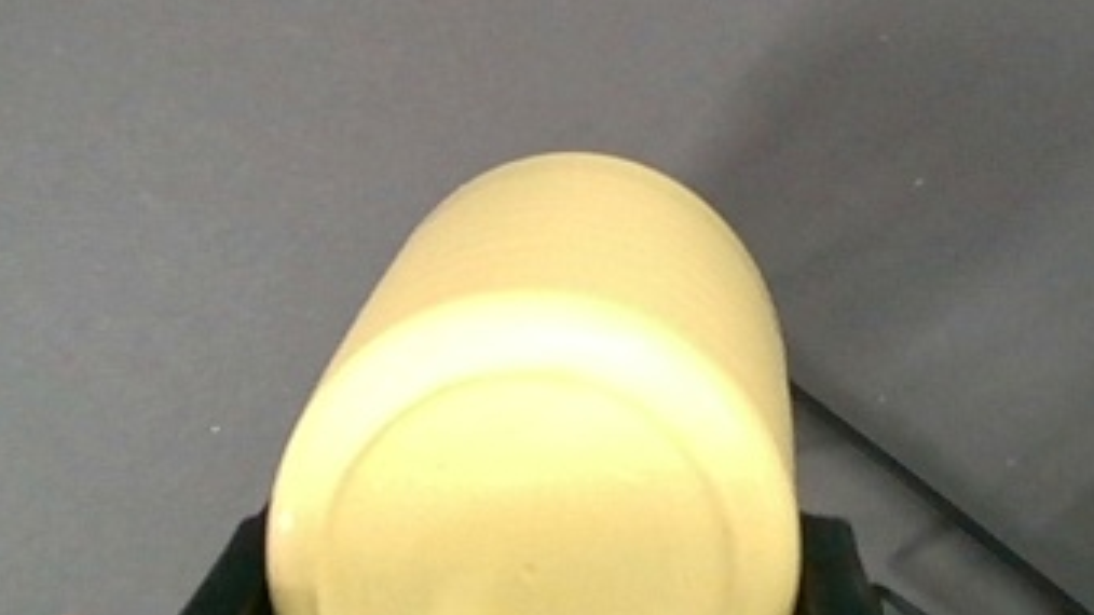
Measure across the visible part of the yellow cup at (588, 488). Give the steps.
True span ≈ 5.6 cm
Edges: (276, 488), (791, 488)
Span in the image = 791 − 276 = 515 px
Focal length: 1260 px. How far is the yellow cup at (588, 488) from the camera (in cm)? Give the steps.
Depth = focal length × true span ÷ span in the image = 1260 × 5.6 ÷ 515 = 13.7 cm
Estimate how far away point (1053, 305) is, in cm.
33.3
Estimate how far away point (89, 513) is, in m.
0.348
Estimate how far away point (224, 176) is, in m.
0.338
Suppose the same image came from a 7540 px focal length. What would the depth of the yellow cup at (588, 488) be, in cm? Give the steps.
Depth = focal length × true span ÷ span in the image = 7540 × 5.6 ÷ 515 = 82.0 cm
